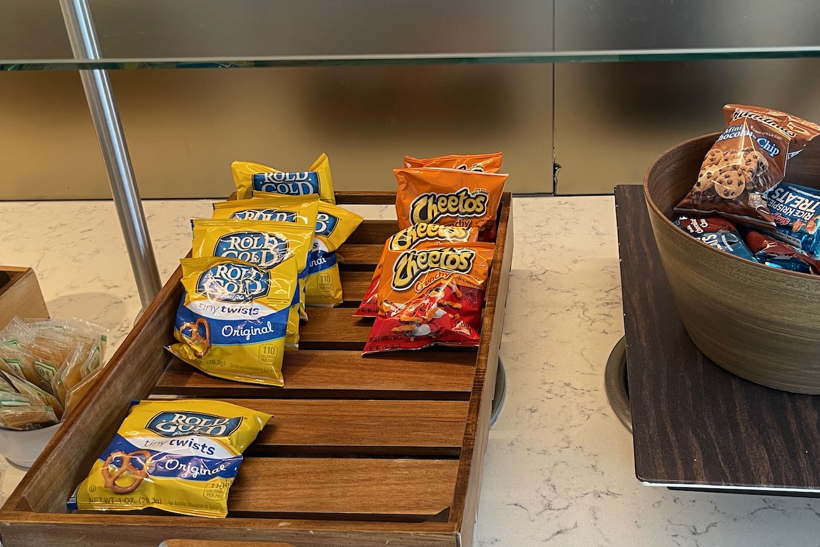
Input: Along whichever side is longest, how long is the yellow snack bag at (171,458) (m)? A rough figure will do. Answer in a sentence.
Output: It's about 0.18 meters long.
